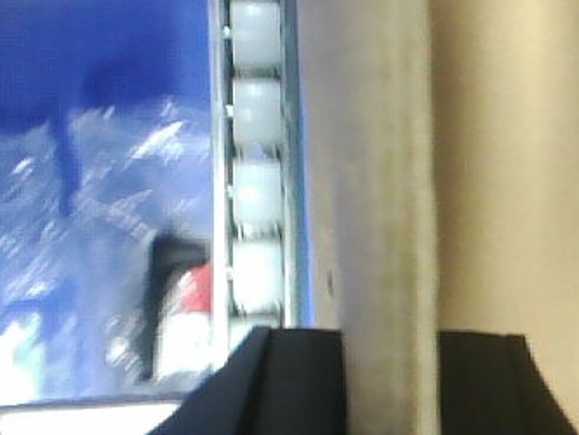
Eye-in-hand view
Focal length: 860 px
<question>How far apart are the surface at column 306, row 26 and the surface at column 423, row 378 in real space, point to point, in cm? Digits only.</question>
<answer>6</answer>
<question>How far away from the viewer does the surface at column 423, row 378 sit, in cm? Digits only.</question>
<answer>9</answer>
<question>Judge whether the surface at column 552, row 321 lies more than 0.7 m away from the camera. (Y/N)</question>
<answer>N</answer>
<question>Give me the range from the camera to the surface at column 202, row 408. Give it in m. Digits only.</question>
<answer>0.10</answer>
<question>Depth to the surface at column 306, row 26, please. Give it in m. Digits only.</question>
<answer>0.13</answer>
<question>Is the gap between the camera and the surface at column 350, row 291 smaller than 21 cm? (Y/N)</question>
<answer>Y</answer>
